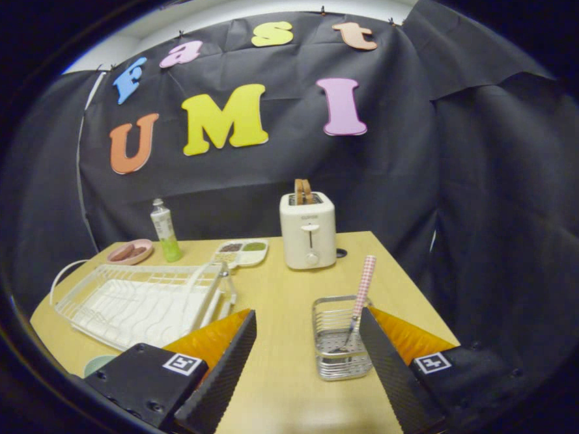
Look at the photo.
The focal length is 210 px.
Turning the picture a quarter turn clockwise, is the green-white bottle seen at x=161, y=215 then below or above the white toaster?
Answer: above
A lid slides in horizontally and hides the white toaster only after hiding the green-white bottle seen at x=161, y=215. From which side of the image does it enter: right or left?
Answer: left
